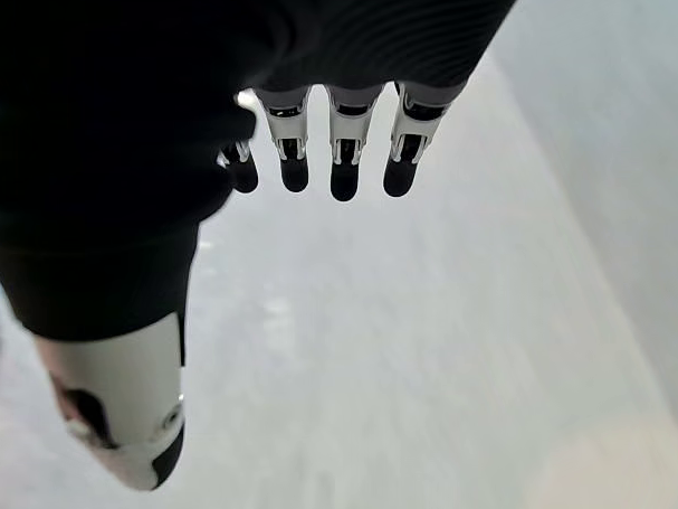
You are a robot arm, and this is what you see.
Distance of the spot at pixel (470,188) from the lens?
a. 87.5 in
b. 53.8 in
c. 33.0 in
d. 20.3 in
d. 20.3 in
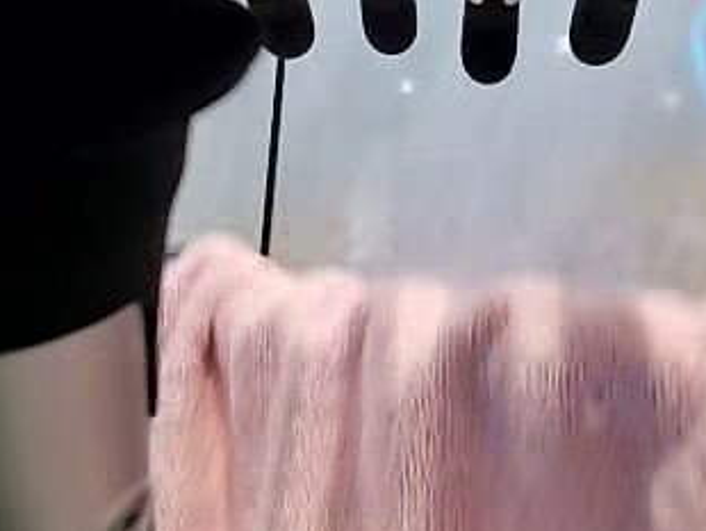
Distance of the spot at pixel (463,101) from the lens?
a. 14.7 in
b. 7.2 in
a. 14.7 in
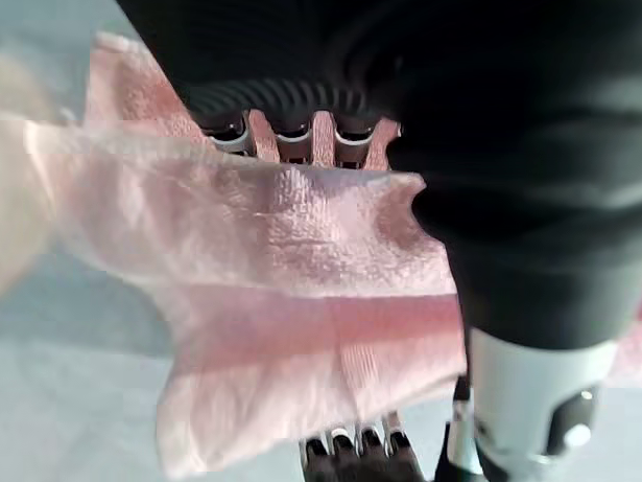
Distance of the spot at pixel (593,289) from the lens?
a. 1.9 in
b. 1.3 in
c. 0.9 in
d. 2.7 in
d. 2.7 in
